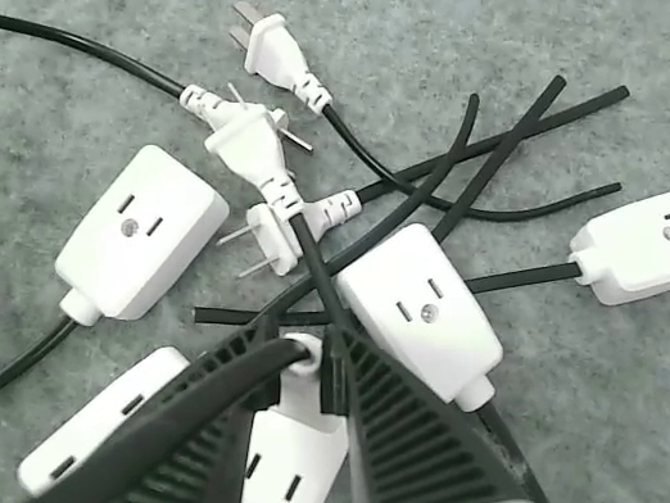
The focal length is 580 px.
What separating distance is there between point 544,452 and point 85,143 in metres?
0.191

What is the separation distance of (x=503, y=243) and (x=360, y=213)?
54 mm

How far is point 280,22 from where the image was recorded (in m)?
0.218

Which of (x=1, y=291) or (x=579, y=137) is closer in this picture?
(x=1, y=291)

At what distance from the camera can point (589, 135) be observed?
0.236m

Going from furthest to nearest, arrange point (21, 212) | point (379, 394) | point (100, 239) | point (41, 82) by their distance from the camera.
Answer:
point (41, 82) → point (21, 212) → point (100, 239) → point (379, 394)

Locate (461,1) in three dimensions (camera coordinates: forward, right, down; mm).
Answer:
(261, 57, -113)

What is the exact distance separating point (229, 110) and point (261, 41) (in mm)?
31

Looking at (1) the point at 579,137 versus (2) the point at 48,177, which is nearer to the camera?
(2) the point at 48,177

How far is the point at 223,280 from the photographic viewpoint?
0.197 meters

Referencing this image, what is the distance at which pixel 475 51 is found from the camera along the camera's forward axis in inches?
9.80

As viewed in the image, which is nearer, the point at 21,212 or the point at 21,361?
the point at 21,361

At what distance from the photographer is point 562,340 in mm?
198

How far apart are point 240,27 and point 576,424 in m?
0.198

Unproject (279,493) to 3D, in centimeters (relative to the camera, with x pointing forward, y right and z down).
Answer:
(15.4, -1.5, 6.4)

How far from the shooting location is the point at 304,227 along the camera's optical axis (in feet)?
0.607

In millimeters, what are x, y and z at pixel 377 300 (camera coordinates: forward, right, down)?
(170, 13, 15)

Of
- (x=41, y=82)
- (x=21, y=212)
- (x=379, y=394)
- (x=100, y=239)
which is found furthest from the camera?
(x=41, y=82)

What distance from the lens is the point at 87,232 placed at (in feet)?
0.587

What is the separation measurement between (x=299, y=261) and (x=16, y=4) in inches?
6.43

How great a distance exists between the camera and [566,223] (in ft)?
0.714

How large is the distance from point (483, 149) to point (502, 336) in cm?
7.3

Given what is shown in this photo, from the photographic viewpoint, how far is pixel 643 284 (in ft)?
0.618
